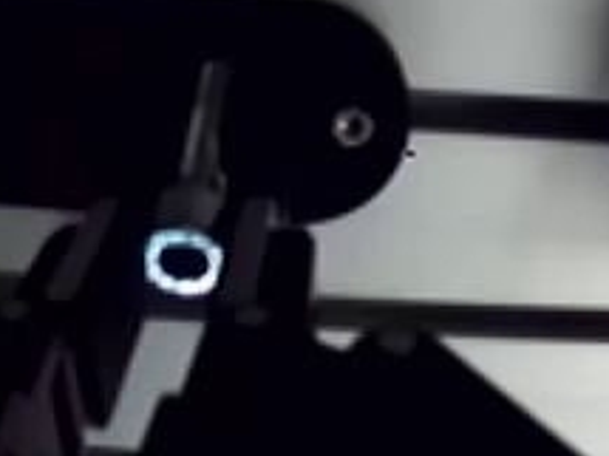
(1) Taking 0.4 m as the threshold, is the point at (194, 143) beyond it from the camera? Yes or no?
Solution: no
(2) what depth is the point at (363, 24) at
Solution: around 0.206 m
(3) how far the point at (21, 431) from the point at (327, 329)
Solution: around 0.132 m
